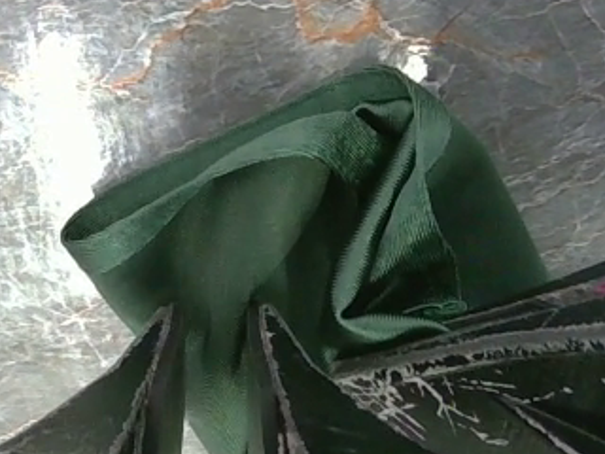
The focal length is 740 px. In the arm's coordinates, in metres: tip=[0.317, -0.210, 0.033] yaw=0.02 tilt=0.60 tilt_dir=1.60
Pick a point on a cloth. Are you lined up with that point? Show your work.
Cloth: at (352, 210)
Going straight down, the gripper lands at: (215, 309)
Error right in the image ~ 0.027 m
Error up in the image ~ 0.021 m
Image right, in the arm's axes = (cos(yaw), sin(yaw)) = (cos(0.02), sin(0.02)) = (1.000, 0.020)
Image up, in the arm's axes = (-sin(yaw), cos(yaw)) = (-0.020, 1.000)
Move = error right * image right + error up * image up = 0.027 * (1.000, 0.020) + 0.021 * (-0.020, 1.000) = (0.027, 0.022) m
Goal = tip + move = (0.317, -0.210) + (0.027, 0.022) = (0.344, -0.188) m
Distance to move = sqrt(0.027**2 + 0.022**2) = 0.035 m
Lined up (within 0.02 m)? 0.035 >= 0.02, so no
